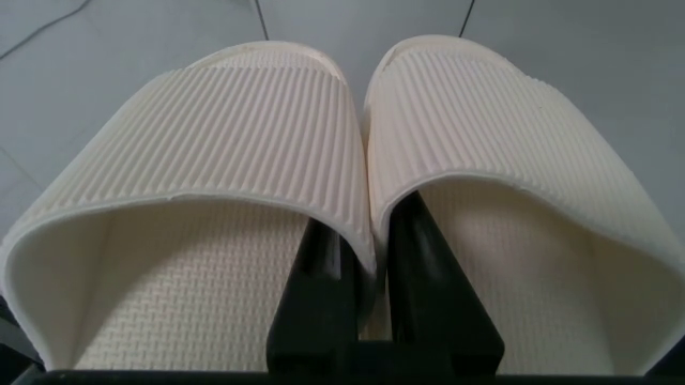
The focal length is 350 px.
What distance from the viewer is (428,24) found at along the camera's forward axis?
0.382 metres

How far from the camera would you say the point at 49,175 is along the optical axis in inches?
27.29

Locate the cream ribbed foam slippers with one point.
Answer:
[214, 139]

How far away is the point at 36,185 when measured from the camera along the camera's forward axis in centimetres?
69.3

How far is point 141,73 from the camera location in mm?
772
